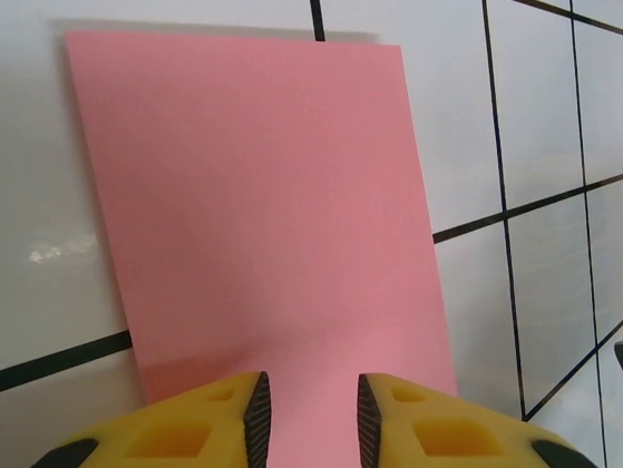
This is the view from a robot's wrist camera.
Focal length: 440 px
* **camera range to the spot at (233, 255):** 108 mm
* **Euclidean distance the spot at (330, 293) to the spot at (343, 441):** 45 mm
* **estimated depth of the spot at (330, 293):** 128 mm
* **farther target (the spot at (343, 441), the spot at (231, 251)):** the spot at (343, 441)
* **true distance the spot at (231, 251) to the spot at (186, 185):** 19 mm
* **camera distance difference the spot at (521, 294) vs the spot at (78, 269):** 121 mm
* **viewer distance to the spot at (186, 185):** 102 mm
